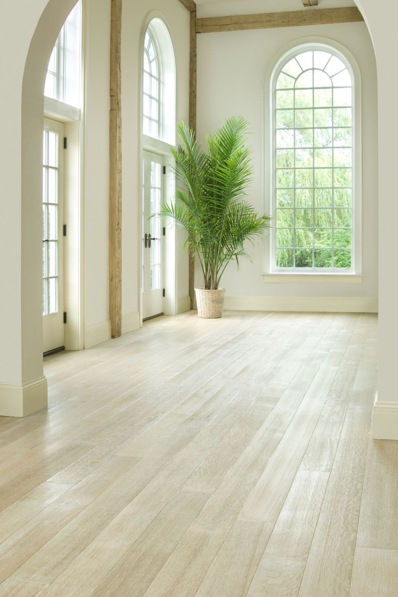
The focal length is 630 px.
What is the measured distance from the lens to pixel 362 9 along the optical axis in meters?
2.96

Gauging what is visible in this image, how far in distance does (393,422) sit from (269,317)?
4.96 m

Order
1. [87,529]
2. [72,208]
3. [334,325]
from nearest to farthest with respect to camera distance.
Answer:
[87,529]
[72,208]
[334,325]

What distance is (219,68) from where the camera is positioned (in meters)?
8.63

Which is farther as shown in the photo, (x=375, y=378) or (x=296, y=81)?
(x=296, y=81)

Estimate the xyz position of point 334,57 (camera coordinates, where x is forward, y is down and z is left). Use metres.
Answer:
(8.38, -3.22, -1.81)

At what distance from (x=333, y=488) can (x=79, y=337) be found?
3471 millimetres

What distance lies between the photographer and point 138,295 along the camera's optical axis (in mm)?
6801

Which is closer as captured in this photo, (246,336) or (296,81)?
(246,336)

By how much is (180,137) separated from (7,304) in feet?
16.4

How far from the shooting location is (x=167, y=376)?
14.8 ft

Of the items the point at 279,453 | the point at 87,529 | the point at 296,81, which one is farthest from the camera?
the point at 296,81

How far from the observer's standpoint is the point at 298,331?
22.2ft

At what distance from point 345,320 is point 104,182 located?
11.3ft

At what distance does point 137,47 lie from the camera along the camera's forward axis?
261 inches

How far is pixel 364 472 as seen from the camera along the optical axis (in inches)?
104

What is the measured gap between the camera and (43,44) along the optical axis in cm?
346

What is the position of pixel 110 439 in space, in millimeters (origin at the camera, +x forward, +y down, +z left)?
(3094, 693, 435)

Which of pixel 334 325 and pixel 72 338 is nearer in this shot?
pixel 72 338

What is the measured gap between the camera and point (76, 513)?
2252 mm

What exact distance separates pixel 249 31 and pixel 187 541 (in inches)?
310

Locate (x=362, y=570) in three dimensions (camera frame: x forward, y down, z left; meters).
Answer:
(1.87, 0.81, -0.49)

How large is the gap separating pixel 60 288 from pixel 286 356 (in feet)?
6.62
